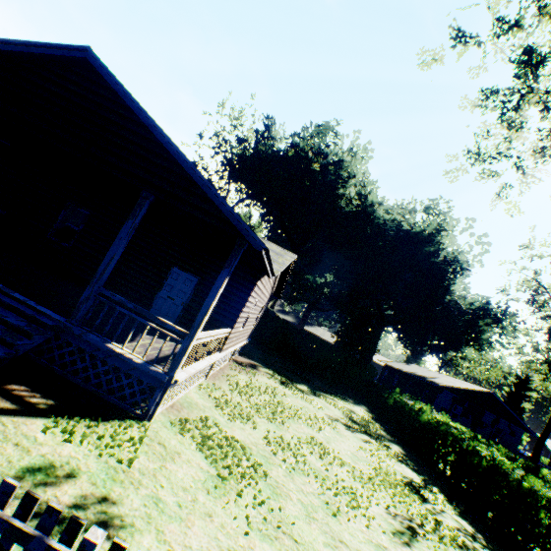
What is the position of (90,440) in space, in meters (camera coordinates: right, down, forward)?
(-3.13, 2.79, 5.40)

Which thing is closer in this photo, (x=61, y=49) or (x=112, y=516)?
(x=112, y=516)

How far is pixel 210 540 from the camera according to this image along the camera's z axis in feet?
14.7

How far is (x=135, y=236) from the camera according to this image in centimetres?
1258

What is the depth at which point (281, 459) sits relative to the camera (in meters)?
8.22

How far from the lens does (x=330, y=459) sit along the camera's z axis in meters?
9.91

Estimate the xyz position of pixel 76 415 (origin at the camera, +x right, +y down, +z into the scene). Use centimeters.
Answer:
(-365, 258, 589)

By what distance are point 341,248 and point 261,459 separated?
33.8m

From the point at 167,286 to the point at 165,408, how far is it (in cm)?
544

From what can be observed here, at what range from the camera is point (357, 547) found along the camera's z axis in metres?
5.97

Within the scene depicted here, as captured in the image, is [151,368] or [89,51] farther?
[89,51]

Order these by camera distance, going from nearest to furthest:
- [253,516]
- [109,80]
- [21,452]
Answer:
1. [21,452]
2. [253,516]
3. [109,80]

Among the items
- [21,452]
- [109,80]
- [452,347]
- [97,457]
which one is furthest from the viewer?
[452,347]

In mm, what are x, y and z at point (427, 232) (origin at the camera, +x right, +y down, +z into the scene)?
(19692, -5533, 39968)

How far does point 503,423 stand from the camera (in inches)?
1327

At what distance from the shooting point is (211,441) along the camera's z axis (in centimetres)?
735

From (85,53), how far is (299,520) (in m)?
11.0

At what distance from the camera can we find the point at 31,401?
569 cm

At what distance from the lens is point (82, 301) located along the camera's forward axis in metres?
7.21

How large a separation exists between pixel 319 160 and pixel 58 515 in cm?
4162

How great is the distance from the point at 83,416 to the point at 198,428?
2581 mm

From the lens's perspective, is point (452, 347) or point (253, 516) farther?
point (452, 347)

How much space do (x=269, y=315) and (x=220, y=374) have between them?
54.3 feet
